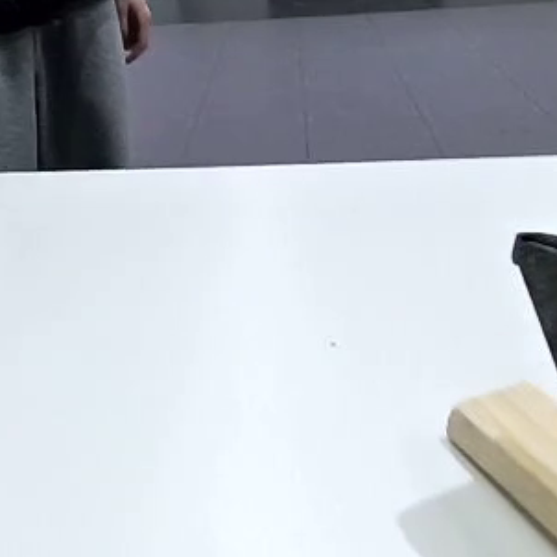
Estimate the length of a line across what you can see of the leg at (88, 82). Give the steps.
Real size ~ 11.2 cm
Opposite edges: (38, 84), (123, 82)
Size in pixels = sqrt((123 - 38)**2 + (84 - 82)**2) = 85 px
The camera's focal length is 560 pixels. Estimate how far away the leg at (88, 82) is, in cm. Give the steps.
Depth = focal length * real size / size in pixels = 560 * 11.2 / 85 = 73.8 cm
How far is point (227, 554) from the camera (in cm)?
21.4
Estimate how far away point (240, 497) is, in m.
0.235
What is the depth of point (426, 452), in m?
0.248
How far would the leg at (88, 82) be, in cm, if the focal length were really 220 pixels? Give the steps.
Depth = focal length * real size / size in pixels = 220 * 11.2 / 85 = 29.0 cm
